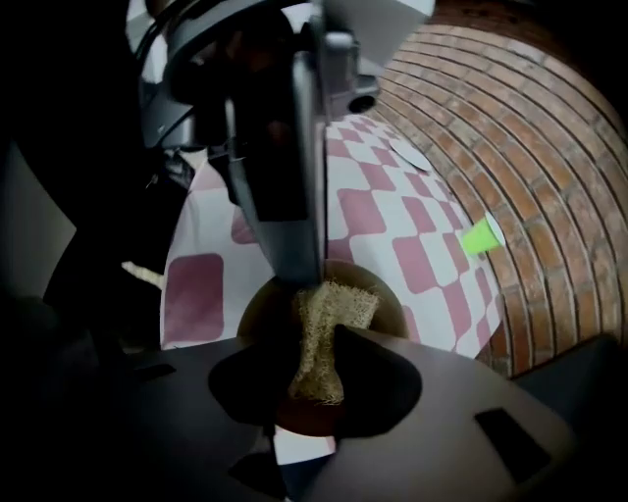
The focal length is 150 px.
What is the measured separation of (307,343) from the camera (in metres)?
0.100

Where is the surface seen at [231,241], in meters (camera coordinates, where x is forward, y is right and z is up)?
(0.150, -0.093, 0.013)

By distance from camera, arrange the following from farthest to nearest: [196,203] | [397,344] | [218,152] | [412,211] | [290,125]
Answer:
[412,211] > [196,203] > [218,152] > [397,344] > [290,125]

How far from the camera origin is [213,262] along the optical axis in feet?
0.449

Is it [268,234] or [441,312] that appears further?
[441,312]

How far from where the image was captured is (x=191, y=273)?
127 mm

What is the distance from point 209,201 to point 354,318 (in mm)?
215

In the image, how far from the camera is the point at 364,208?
0.211 metres

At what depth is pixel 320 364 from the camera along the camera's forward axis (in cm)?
9.6

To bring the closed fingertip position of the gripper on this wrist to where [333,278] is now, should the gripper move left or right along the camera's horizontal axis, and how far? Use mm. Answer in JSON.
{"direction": "right", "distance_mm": 21}

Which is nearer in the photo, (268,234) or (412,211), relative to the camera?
(268,234)

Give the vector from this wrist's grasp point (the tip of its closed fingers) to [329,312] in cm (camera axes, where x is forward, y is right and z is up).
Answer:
(0.4, 1.7, 0.8)

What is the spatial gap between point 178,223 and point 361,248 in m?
0.232

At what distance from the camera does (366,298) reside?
11.6 centimetres

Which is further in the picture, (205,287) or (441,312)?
(441,312)

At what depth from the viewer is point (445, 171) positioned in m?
0.339

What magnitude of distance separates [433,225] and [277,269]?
29.8 centimetres

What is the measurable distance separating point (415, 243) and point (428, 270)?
4.5 centimetres

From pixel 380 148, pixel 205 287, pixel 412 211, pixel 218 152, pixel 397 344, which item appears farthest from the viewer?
pixel 380 148

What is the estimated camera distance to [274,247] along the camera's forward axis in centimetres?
6.7

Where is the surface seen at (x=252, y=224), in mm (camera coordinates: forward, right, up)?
(59, -26, 12)

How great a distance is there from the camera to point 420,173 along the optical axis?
33.3 centimetres

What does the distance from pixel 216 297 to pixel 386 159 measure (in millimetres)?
427

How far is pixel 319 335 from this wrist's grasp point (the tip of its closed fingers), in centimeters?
1.3

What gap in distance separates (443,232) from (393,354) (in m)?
0.298

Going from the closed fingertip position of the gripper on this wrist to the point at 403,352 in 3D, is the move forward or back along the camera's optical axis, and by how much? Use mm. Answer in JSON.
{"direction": "back", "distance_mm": 55}

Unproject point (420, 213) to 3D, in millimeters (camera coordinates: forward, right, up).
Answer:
(244, 198, 77)
